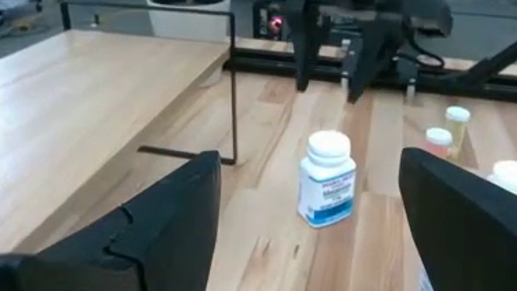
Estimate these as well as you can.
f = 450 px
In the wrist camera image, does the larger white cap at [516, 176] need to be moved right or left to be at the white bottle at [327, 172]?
Left.
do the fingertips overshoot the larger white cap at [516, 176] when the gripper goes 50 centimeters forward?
Yes.
